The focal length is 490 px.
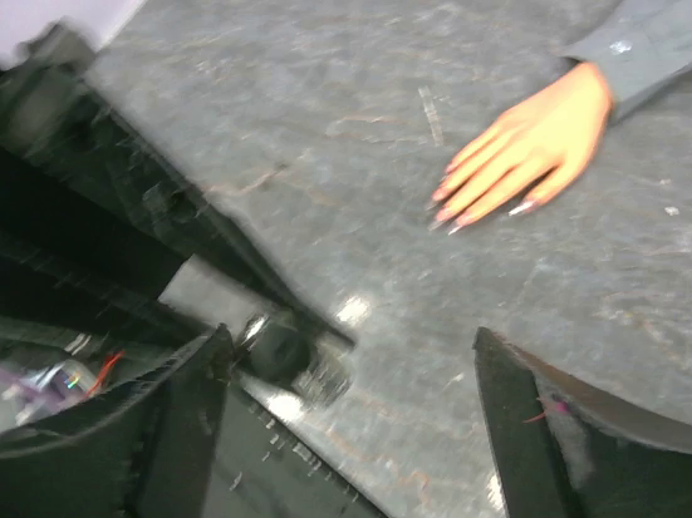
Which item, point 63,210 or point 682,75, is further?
point 682,75

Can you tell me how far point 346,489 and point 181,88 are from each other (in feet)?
1.462

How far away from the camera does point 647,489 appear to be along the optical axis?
5.9 cm

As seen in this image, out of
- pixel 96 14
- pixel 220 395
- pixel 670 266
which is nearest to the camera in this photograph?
pixel 220 395

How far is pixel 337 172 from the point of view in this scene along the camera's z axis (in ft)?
1.586

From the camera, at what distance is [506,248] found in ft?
1.416

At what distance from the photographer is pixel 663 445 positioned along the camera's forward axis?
0.062 metres

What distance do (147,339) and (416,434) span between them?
0.310m

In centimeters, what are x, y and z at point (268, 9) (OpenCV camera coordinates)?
(-8.6, -27.8, 55.3)

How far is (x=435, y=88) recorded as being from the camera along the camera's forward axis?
0.487 meters

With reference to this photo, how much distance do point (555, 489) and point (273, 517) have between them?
38.0cm

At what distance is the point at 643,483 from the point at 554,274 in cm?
38.6

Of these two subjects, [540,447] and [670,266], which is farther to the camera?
[670,266]

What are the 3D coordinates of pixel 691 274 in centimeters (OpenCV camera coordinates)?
(28.8, 1.2, 39.7)

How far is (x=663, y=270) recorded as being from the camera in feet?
1.319

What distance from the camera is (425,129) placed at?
0.477 m

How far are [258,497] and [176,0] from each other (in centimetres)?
54.8

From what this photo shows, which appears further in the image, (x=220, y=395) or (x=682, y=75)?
(x=682, y=75)

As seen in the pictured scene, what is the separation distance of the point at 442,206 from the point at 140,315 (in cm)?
34.8

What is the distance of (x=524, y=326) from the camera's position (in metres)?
0.412

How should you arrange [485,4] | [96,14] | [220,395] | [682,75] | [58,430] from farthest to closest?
[96,14] → [485,4] → [682,75] → [220,395] → [58,430]

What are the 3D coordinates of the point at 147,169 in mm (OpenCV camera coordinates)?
(-54, -24, 135)

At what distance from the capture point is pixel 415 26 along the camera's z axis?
51.1cm
